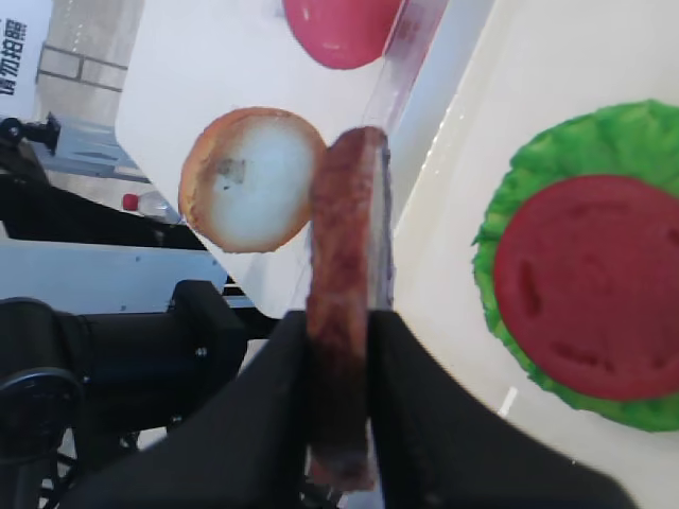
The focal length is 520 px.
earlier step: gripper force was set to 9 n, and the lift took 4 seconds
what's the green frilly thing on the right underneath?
it's under a round red slice.

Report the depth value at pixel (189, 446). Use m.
0.066

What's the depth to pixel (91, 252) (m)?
0.911

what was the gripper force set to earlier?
9 n

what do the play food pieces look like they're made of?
plastic or something similar

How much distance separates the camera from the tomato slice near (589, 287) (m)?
0.192

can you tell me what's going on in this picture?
a black gripper is holding a brown piece over a white surface with toy burger parts around it.

